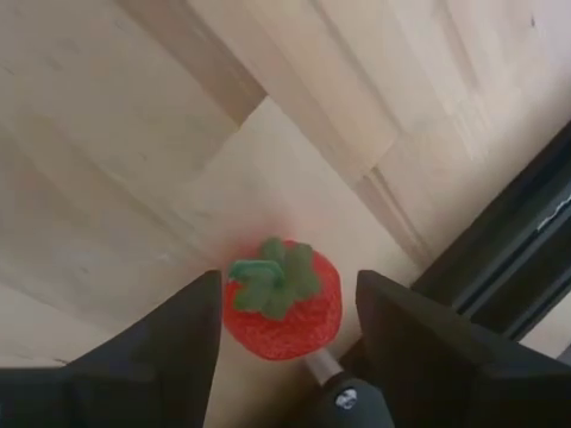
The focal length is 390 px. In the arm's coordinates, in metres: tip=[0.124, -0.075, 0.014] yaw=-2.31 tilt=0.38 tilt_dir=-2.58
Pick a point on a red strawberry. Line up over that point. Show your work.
Red strawberry: at (284, 312)
Spot straight below the gripper: (287, 271)
Error right in the picture ≈ -0.003 m
Error up in the picture ≈ -0.010 m
Picture right, in the arm's axes = (cos(yaw), sin(yaw)) = (cos(-2.31), sin(-2.31)) = (-0.674, -0.739)
Picture up, in the arm's axes = (-sin(yaw), cos(yaw)) = (0.739, -0.674)
Move = error right × picture right + error up × picture up = -0.003 × (-0.674, -0.739) + (-0.010) × (0.739, -0.674) = (-0.005, 0.009) m
Target = tip + move = (0.124, -0.075) + (-0.005, 0.009) = (0.119, -0.066) m
Length of the move = √((-0.005)² + 0.009²) = 0.010 m
Lined up before the move (within 0.02 m)? 0.010 < 0.02, so yes
